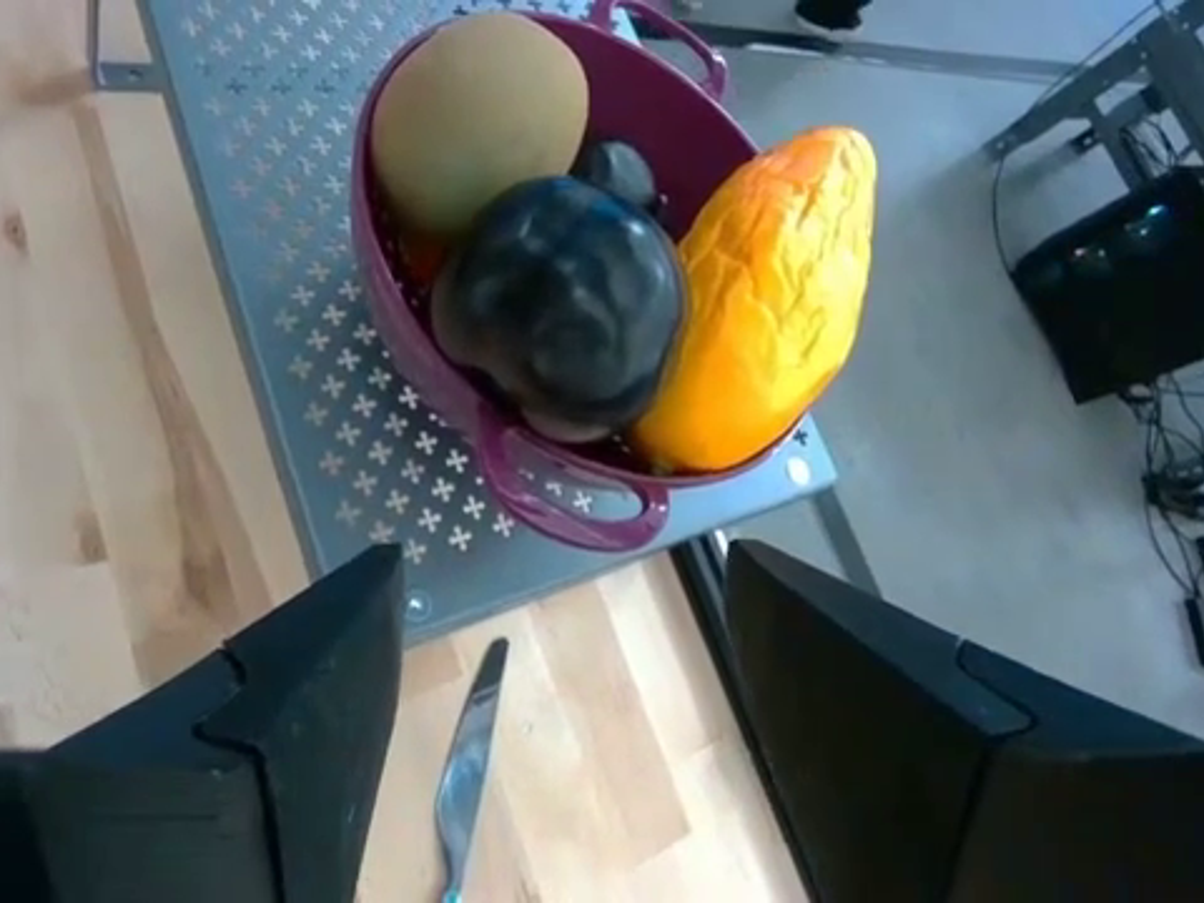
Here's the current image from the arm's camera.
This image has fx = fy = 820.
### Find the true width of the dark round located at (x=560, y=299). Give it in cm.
~5.0 cm.

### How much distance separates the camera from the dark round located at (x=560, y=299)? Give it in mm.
~163 mm.

